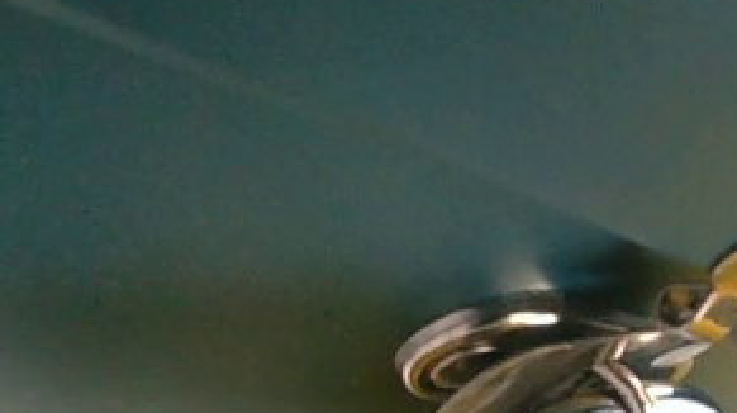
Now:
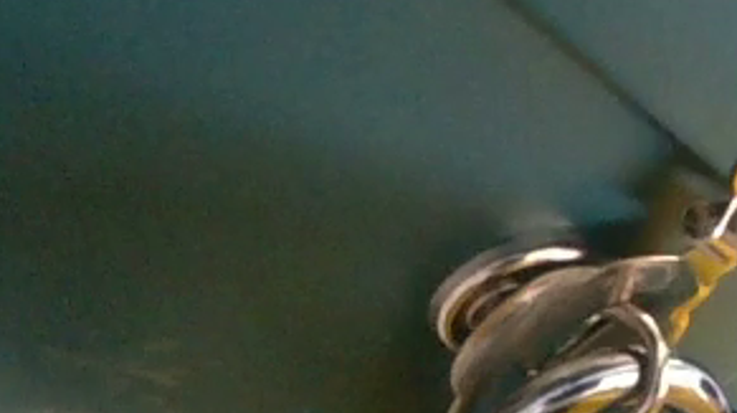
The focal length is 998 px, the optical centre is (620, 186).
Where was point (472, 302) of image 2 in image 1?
moved
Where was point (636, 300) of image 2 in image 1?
moved
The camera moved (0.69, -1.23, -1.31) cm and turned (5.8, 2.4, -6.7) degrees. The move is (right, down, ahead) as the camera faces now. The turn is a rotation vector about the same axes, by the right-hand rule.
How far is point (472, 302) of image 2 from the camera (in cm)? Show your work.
In image 1: it moved, so can't triangulate
Depth by eye ≈ 7.3 cm
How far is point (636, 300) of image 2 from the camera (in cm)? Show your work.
In image 1: it moved, so can't triangulate
Depth by eye ≈ 7.3 cm
